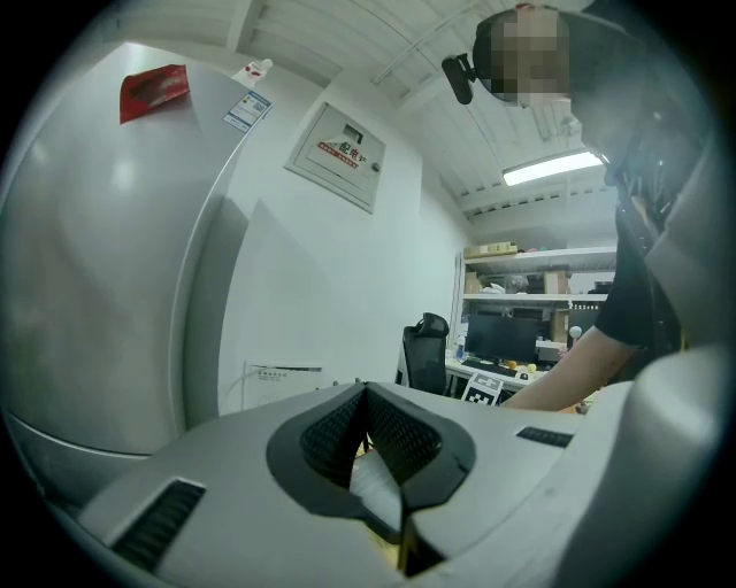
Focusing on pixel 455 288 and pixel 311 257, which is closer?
pixel 311 257

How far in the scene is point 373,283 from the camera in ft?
2.910

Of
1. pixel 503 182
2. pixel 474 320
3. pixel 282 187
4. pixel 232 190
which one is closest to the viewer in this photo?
pixel 232 190

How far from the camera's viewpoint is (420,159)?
1.191m

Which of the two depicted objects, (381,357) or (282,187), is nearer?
(282,187)

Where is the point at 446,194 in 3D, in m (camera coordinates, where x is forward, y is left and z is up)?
(1.926, -1.015, 1.292)

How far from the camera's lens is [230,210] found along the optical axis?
19.18 inches

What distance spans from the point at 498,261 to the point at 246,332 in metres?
2.258

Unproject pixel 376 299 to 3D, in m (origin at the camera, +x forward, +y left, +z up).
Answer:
(0.904, -0.047, -0.022)

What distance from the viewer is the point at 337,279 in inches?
29.93

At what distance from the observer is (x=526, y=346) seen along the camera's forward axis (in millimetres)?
1102

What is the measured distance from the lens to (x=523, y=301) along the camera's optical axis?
4.873 ft

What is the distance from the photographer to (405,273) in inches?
41.17

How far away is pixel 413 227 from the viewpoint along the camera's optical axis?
1.097 meters

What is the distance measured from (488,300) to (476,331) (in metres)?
0.588

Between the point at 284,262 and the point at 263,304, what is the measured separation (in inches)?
6.97

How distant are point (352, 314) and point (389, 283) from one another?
0.946 feet
